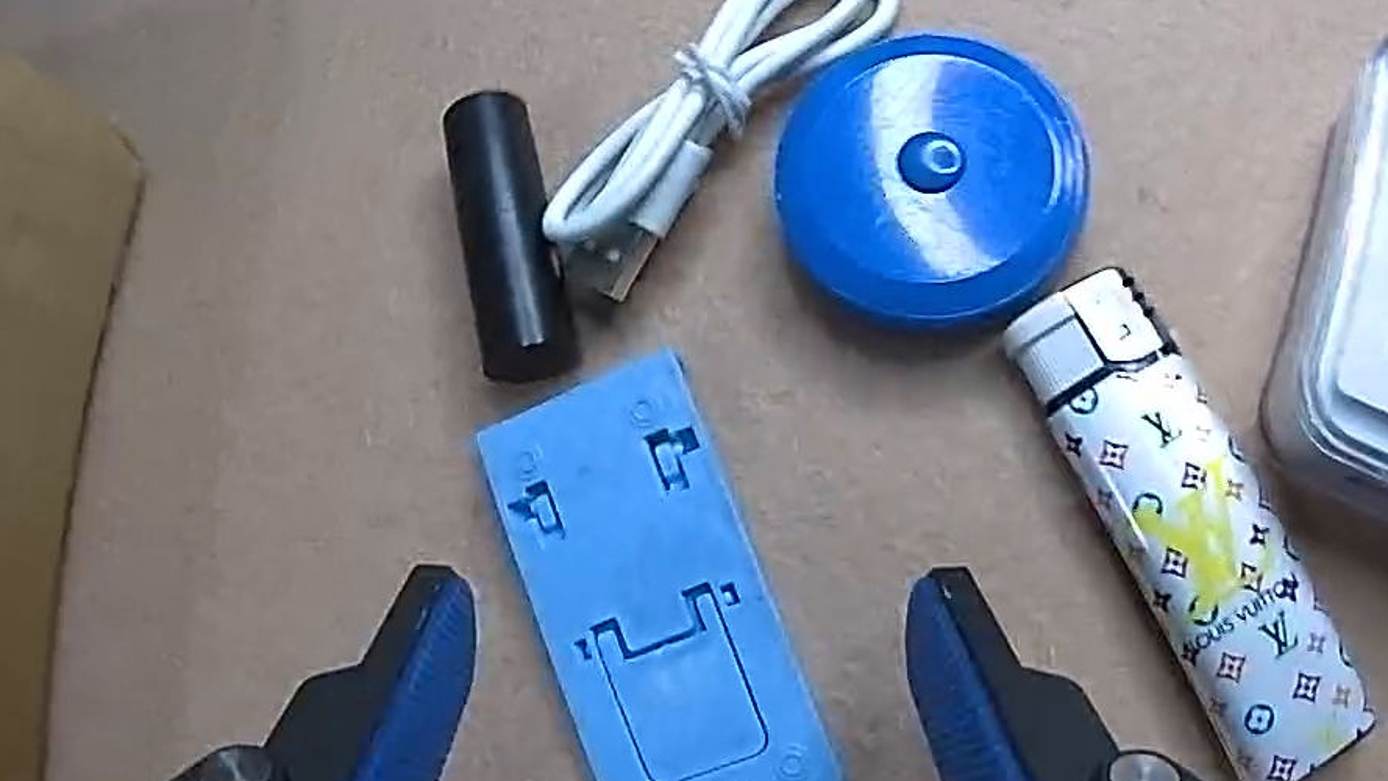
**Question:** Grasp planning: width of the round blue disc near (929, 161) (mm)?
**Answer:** 50 millimetres

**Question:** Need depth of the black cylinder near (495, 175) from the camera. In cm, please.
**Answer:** 16.7 centimetres

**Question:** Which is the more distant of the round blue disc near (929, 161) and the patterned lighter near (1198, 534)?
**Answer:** the round blue disc

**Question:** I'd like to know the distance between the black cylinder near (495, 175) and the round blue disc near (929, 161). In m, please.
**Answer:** 0.075 metres

